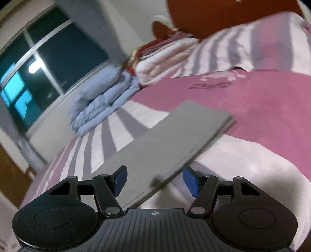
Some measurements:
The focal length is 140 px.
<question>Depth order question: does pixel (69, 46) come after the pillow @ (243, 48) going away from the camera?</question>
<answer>Yes</answer>
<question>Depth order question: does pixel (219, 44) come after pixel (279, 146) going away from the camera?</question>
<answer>Yes</answer>
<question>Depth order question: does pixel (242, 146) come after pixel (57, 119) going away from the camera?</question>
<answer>No</answer>
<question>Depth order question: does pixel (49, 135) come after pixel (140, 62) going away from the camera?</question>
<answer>Yes</answer>
